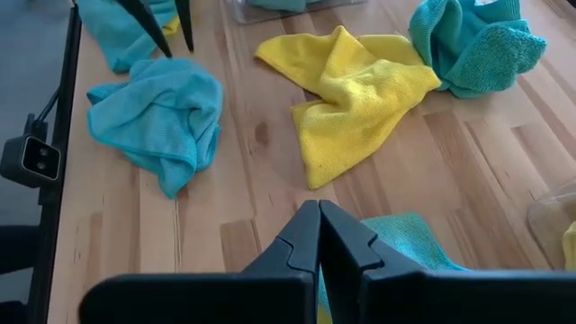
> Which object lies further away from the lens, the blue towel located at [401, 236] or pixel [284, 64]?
Pixel [284, 64]
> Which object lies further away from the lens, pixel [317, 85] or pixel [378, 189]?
Pixel [317, 85]
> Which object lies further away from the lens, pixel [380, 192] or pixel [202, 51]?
Pixel [202, 51]
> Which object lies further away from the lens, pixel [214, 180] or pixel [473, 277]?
Pixel [214, 180]
